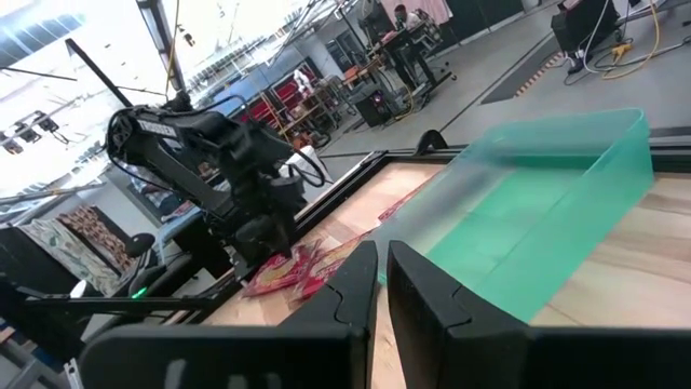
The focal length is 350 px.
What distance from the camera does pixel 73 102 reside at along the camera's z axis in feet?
13.408

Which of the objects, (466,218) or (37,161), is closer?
(466,218)

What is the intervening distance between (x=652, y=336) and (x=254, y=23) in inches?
221.22

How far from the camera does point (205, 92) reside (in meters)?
4.946

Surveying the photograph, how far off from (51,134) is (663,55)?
596.3 cm

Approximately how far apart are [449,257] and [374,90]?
15.797 ft

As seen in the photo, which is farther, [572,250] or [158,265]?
[158,265]

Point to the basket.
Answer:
(540, 205)

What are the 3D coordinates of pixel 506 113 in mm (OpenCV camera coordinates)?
(1380, -748, 3086)

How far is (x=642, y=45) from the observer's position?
8.562 ft

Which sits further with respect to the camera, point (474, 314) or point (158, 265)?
point (158, 265)

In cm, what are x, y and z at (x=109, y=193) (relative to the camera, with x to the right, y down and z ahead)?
(-311.1, -5.8, 446.1)

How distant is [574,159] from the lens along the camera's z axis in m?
0.391

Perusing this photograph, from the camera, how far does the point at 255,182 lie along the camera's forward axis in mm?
579

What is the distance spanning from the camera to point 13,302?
62.1cm

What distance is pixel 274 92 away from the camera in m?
5.196

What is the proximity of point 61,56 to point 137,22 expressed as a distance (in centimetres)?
87.6

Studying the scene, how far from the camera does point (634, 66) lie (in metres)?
2.476
